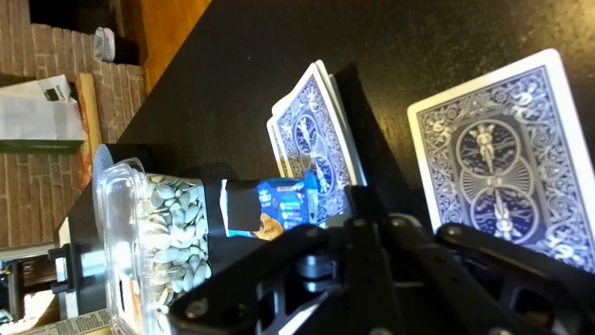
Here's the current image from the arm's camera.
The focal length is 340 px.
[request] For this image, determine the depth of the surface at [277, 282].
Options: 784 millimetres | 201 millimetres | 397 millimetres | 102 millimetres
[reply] 102 millimetres
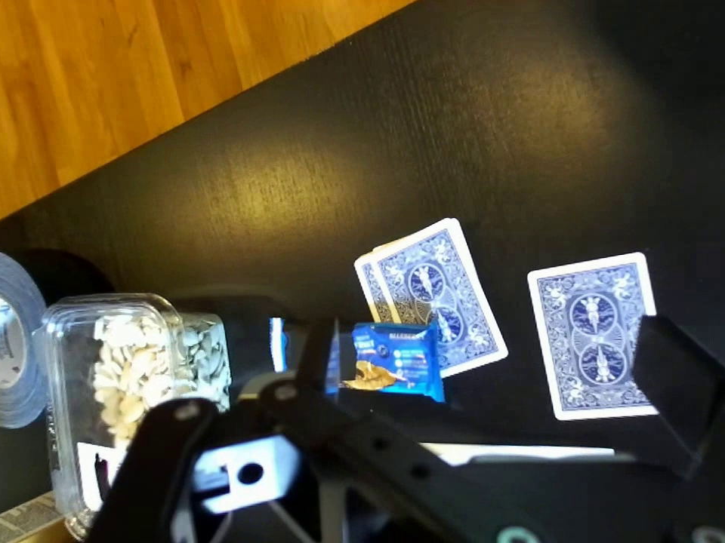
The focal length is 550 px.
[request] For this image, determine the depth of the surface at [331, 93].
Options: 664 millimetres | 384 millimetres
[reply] 384 millimetres
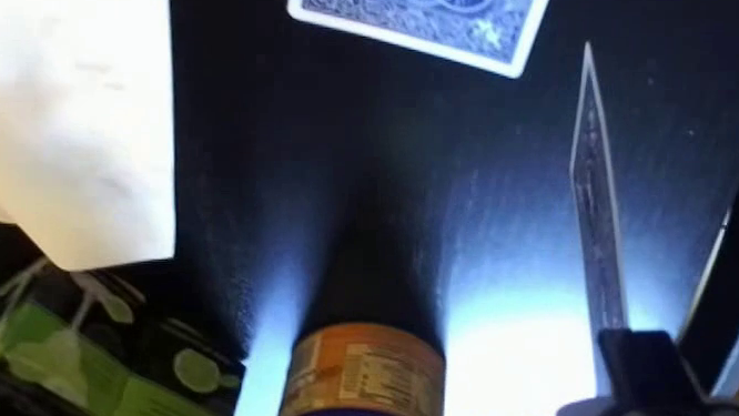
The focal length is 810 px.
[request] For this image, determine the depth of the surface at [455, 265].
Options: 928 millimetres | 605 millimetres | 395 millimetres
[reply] 395 millimetres
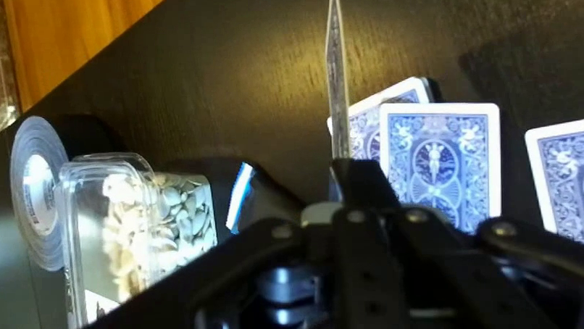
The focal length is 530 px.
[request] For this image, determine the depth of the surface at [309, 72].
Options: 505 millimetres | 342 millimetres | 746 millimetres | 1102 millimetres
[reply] 342 millimetres
